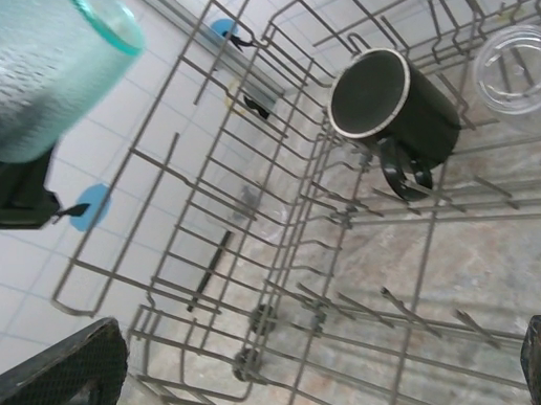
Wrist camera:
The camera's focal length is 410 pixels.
Turning the image 90 degrees counterclockwise, in which half would the black mug land, top or bottom?
Options: top | bottom
-> top
If the robot turns its camera a little to the left, does the black mug move toward the middle of the view?
Options: no | yes
-> no
